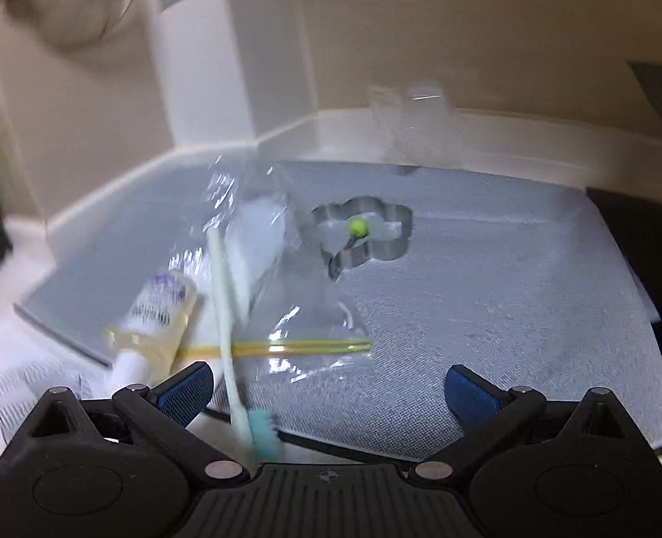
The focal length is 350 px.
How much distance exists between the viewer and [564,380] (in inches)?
5.02

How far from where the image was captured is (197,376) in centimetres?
11.0

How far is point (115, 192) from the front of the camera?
14.96 inches

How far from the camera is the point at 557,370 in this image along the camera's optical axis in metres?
0.134

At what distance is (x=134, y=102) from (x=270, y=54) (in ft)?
0.618

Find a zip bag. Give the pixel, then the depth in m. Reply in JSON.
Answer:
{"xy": [281, 298], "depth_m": 0.209}

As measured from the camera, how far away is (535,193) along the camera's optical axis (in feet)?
0.914

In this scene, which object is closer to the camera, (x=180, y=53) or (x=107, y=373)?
(x=107, y=373)

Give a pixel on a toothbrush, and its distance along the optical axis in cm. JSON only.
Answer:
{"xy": [226, 345], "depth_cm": 17.4}

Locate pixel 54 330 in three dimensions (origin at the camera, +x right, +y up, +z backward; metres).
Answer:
(-0.222, -0.047, -0.222)

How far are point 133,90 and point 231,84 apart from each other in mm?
142

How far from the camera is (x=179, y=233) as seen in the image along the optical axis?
30.4 cm

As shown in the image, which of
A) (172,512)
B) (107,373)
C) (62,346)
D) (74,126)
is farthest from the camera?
(74,126)

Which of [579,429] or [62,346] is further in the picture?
[62,346]

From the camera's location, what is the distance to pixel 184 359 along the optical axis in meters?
0.177

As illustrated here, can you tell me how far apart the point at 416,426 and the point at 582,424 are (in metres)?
0.080

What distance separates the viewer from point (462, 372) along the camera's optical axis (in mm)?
118

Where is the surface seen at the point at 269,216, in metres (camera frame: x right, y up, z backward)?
(-0.040, 0.034, -0.229)

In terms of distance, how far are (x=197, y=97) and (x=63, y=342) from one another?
1.100 feet
